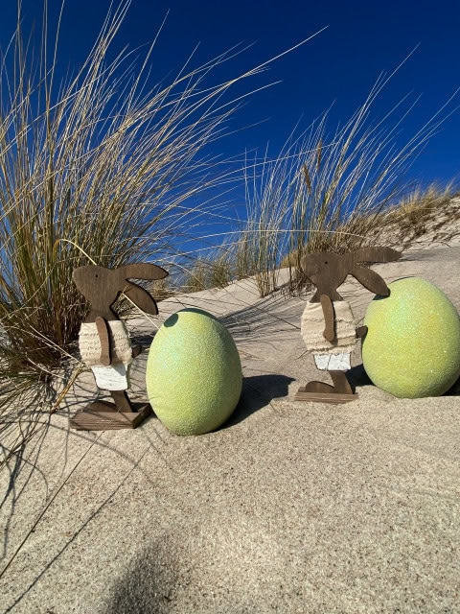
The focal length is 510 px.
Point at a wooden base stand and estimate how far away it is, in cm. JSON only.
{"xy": [108, 416], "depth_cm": 65.4}
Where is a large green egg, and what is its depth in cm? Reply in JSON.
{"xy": [193, 373], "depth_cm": 59.4}
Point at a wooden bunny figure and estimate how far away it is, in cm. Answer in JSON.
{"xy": [112, 342], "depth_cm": 64.3}
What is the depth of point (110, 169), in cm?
85.3
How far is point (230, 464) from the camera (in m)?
0.546
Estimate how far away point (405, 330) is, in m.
0.605
